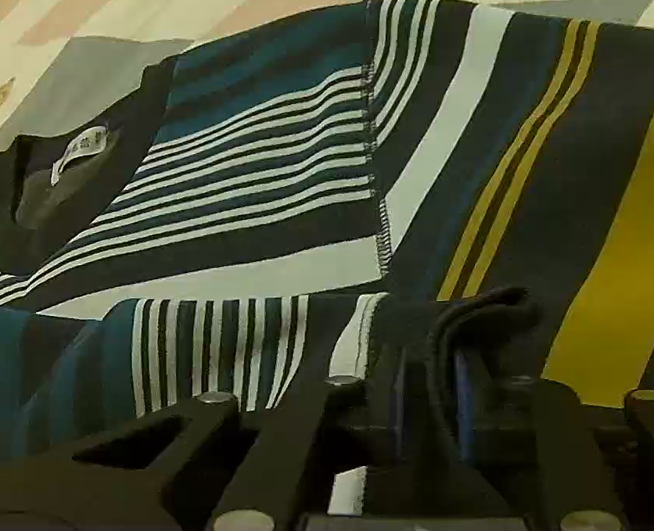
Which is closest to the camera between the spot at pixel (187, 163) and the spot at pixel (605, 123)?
spot at pixel (605, 123)

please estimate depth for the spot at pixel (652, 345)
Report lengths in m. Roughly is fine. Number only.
0.15

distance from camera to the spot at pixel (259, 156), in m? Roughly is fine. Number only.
0.26

